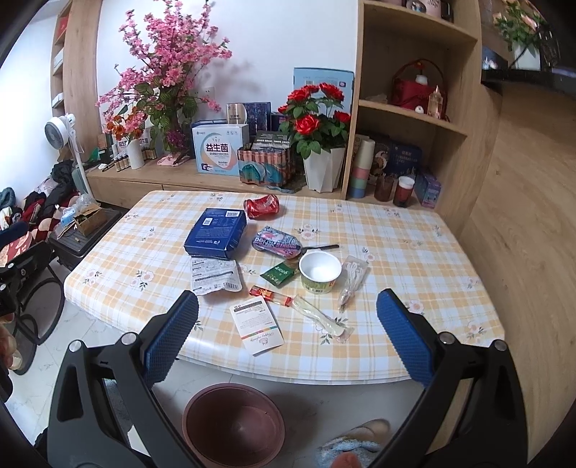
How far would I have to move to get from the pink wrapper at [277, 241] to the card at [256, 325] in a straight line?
22.5 cm
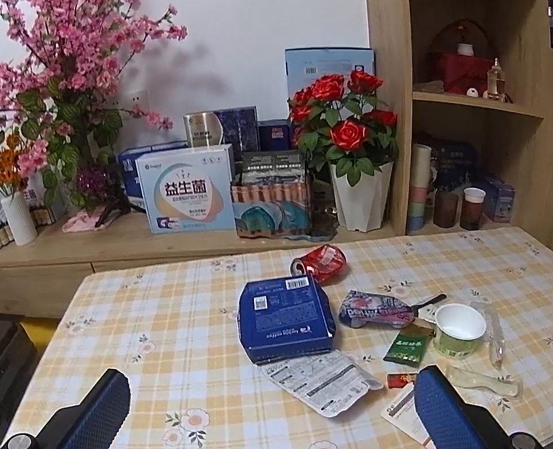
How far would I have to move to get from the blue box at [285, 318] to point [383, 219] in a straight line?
57.9 cm
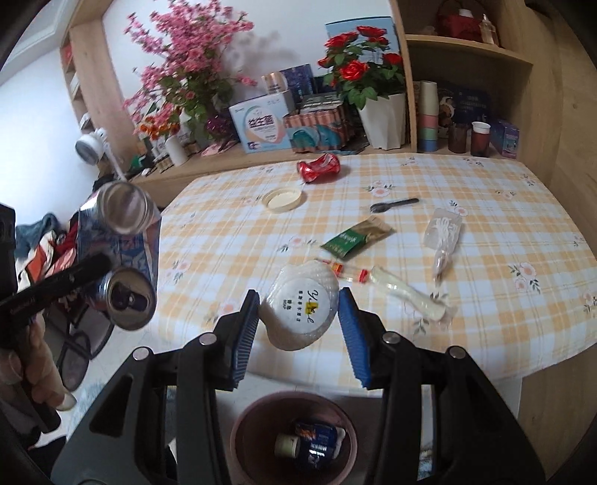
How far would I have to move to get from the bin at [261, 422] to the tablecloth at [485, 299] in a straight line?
53.2 cm
